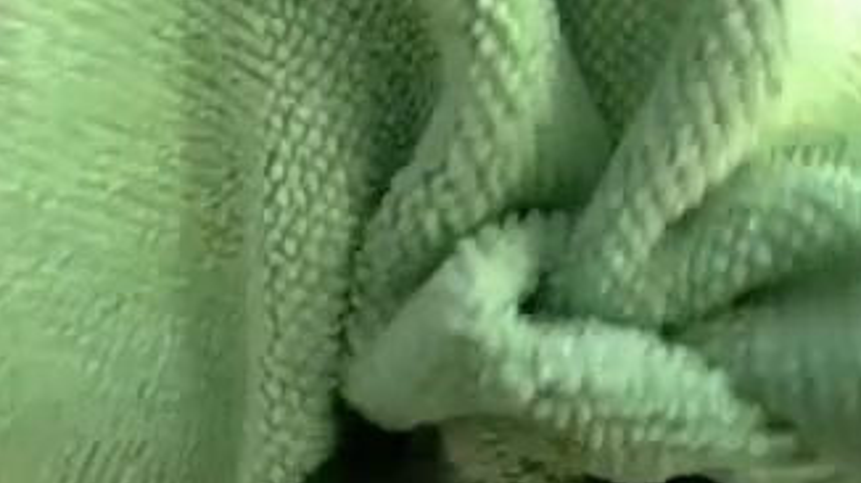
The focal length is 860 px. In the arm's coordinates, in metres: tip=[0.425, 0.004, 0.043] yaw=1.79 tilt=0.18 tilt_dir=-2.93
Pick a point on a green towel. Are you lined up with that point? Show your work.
Green towel: pixel (492, 368)
Going straight down, the gripper lands at: (509, 451)
Error right in the image ≈ -0.006 m
Error up in the image ≈ 0.021 m
Image right, in the arm's axes = (cos(yaw), sin(yaw)) = (cos(1.79), sin(1.79)) = (-0.217, 0.976)
Image up, in the arm's axes = (-sin(yaw), cos(yaw)) = (-0.976, -0.217)
Move = error right × image right + error up × image up = -0.006 × (-0.217, 0.976) + 0.021 × (-0.976, -0.217) = (-0.019, -0.010) m
New position = tip + move = (0.425, 0.004) + (-0.019, -0.010) = (0.406, -0.006) m
Distance to move = √((-0.019)² + (-0.010)²) = 0.021 m
Lined up (within 0.02 m)? 0.021 ≥ 0.02, so no
